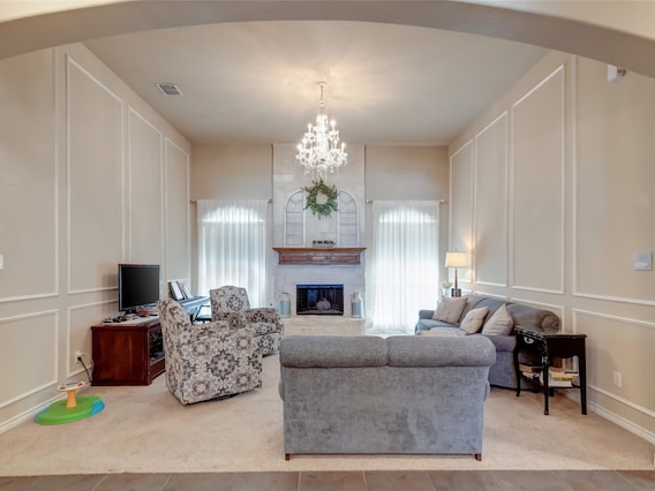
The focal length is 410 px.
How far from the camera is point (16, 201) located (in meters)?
3.25

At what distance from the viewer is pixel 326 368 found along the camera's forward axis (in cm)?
251

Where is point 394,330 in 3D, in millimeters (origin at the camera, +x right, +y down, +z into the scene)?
(1204, 1512, 7251)

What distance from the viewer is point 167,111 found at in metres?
5.81

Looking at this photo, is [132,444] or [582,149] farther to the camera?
[582,149]

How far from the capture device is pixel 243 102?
5420mm

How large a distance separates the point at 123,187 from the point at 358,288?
13.6ft

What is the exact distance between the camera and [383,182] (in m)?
7.54

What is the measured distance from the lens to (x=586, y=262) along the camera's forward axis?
3606mm

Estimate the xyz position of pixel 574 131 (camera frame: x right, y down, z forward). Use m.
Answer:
(2.29, -1.05, 3.75)

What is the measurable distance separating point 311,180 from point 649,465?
599 centimetres

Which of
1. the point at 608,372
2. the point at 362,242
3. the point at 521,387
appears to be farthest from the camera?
the point at 362,242

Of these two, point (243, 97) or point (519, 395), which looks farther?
point (243, 97)

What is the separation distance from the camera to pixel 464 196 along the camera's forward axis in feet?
22.0

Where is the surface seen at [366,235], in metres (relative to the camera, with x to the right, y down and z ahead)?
(0.71, -0.18, 7.46)

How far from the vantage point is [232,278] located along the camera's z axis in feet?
24.0

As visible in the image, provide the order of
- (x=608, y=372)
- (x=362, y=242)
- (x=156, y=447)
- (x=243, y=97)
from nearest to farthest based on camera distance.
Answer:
(x=156, y=447) < (x=608, y=372) < (x=243, y=97) < (x=362, y=242)

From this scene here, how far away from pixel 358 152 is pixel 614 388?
17.7 feet

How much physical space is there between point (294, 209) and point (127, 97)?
3.29 metres

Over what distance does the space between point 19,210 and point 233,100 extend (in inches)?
116

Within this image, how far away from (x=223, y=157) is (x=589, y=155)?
5.85 meters

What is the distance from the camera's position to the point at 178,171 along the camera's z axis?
22.4 ft

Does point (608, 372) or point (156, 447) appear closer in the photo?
point (156, 447)
